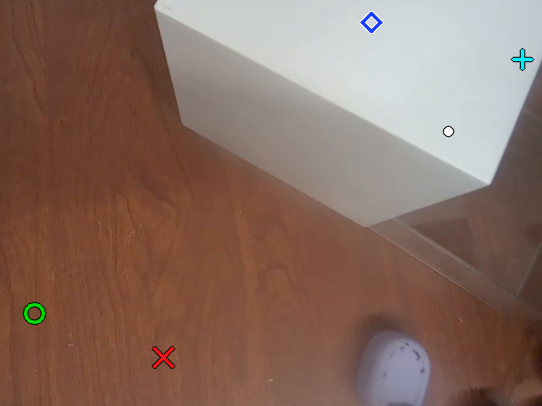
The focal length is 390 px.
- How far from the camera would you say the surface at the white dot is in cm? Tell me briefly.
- Approximately 18.3 cm.
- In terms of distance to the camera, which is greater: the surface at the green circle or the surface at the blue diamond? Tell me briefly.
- It's the surface at the green circle.
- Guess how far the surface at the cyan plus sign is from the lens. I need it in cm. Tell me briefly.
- Its depth is about 19.5 cm.
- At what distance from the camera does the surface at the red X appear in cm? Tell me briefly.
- Roughly 28.8 cm.
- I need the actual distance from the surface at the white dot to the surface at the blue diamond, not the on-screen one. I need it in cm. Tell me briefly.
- ~5.8 cm
